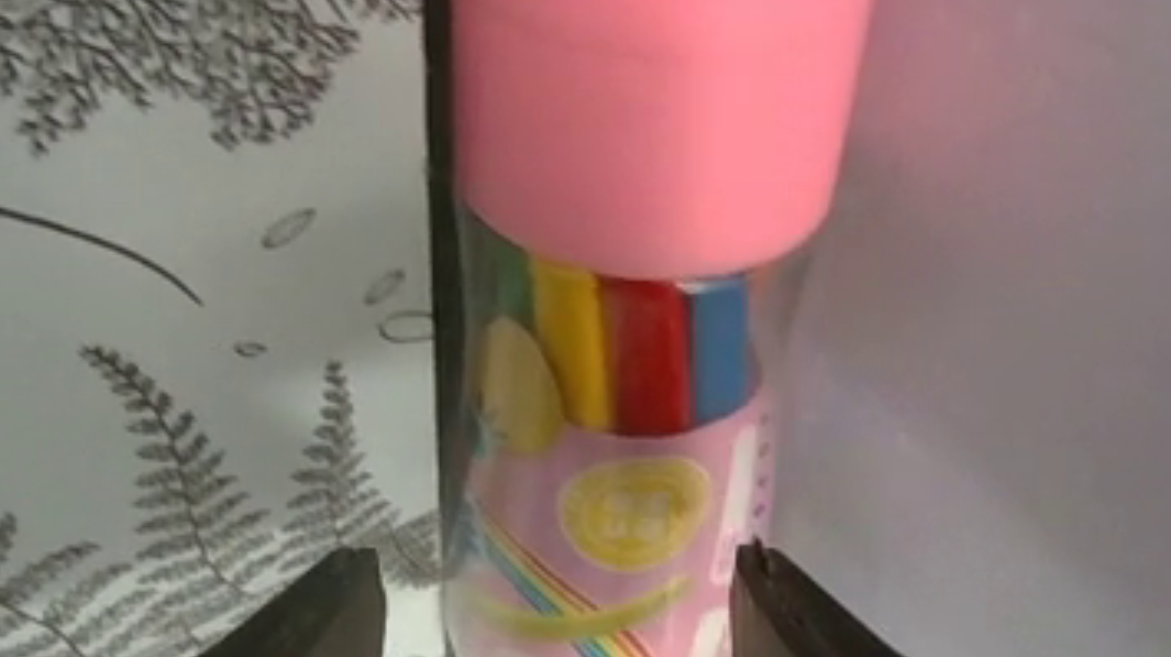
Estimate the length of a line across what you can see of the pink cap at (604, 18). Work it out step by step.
True size ≈ 3.9 cm
Endpoints: (456, 18), (865, 18)
Size in the image = 865 - 456 = 409 px
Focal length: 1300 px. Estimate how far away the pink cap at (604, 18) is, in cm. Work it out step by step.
Depth = focal length · true size / size in the image = 1300 · 3.9 / 409 = 12.4 cm
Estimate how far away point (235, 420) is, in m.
0.141
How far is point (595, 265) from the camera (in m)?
0.134
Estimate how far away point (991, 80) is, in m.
0.127
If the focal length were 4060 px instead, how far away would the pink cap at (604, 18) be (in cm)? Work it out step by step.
Depth = focal length · true size / size in the image = 4060 · 3.9 / 409 = 38.7 cm
